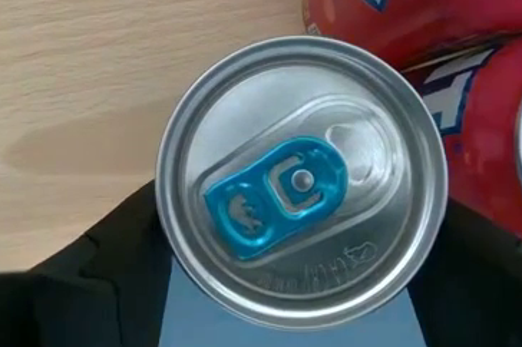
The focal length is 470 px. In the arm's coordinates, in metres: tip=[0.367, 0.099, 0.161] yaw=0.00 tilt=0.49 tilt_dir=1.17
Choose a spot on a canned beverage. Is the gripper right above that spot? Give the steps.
Canned beverage: pixel (301, 164)
Going straight down, the gripper lands at: (290, 200)
Error right in the picture ≈ -0.005 m (measured parallel to the ground, though from here the point appears right of the landing spot)
Error up in the picture ≈ 0.009 m
Picture right, in the arm's axes = (cos(yaw), sin(yaw)) = (cos(0.00), sin(0.00)) = (1.000, 0.000)
Picture up, in the arm's axes = (-sin(yaw), cos(yaw)) = (0.000, 1.000)
Move = error right × picture right + error up × picture up = -0.005 × (1.000, 0.000) + 0.009 × (0.000, 1.000) = (-0.005, 0.009) m
New position = tip + move = (0.367, 0.099) + (-0.005, 0.009) = (0.362, 0.108) m
Length of the move = √((-0.005)² + 0.009²) = 0.010 m
Lined up (within 0.02 m)? 0.010 < 0.02, so yes
